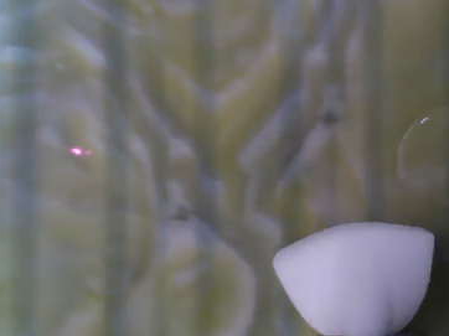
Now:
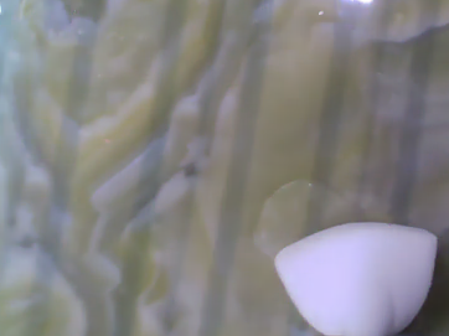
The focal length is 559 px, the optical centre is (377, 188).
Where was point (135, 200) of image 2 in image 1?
[282, 155]
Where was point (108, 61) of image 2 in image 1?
[228, 22]
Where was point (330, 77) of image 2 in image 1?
[446, 4]
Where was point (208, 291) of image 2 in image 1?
hidden
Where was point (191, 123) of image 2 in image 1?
[322, 72]
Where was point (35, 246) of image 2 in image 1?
[191, 217]
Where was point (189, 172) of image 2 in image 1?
[328, 121]
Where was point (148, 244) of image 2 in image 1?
[302, 197]
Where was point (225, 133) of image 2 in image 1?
[355, 76]
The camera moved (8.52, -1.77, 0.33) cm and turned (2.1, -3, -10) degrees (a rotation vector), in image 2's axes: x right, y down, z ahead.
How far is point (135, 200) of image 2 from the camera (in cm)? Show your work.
Match in image 1: (282, 155)
Lens distortion: small
Without the rotation = (282, 155) rotated by (-2.1, 3, 10) degrees = (317, 162)
Parallax in x = 317 − 135 = 182 px
Pixels from centre = 317 − 377 = -60 px
Depth = (focal length × move right − pixels from centre × move ahead) / parallax = (559 × 8.52 − (-60) × 0.33) / 182 = (4762.68 − (-19.8)) / 182 = 4782.48 / 182 = 26.3 cm
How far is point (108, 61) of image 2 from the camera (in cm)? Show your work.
Match in image 1: (228, 22)
Lens distortion: small
Without the rotation = (228, 22) rotated by (-2.1, 3, 10) degrees = (289, 25)
Parallax in x = 289 − 108 = 181 px
Pixels from centre = 289 − 377 = -88 px
Depth = (focal length × move right − pixels from centre × move ahead) / parallax = (559 × 8.52 − (-88) × 0.33) / 181 = (4762.68 − (-29.04)) / 181 = 4791.72 / 181 = 26.5 cm
